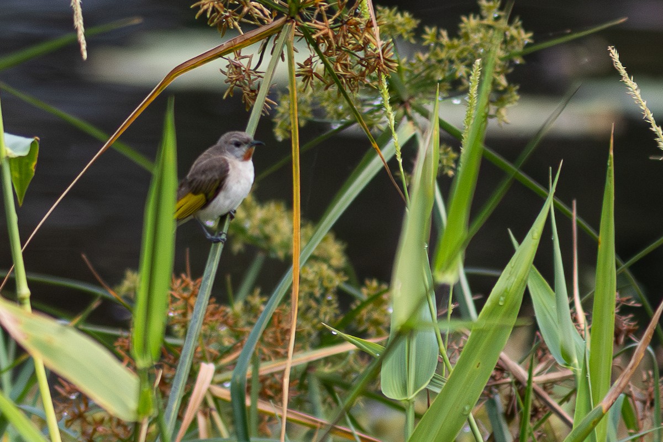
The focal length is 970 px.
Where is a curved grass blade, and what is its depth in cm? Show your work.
Position in the image: (161, 87)
Opposite edges: (24, 243), (286, 17)
Size in the image = √((286 − 24)² + (243 − 17)²) = 346 px
Actual size ≈ 29.2 cm
Distance = focal length × actual size ÷ size in the image = 970 × 29.2 ÷ 346 = 81.9 cm
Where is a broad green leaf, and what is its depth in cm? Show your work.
Position in the image: (155, 263)
Opposite edges: (142, 415), (171, 99)
Size in the image = √((171 − 142)² + (415 − 99)²) = 317 px
Actual size ≈ 21.1 cm
Distance = focal length × actual size ÷ size in the image = 970 × 21.1 ÷ 317 = 64.6 cm
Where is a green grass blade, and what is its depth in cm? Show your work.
Position in the image: (415, 282)
Opposite edges: (404, 399), (436, 99)
Size in the image = √((436 − 404)² + (399 − 99)²) = 302 px
Actual size ≈ 21.8 cm
Distance = focal length × actual size ÷ size in the image = 970 × 21.8 ÷ 302 = 70.0 cm
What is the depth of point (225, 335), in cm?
119.5
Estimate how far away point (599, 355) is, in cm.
78.5
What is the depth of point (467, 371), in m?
0.734
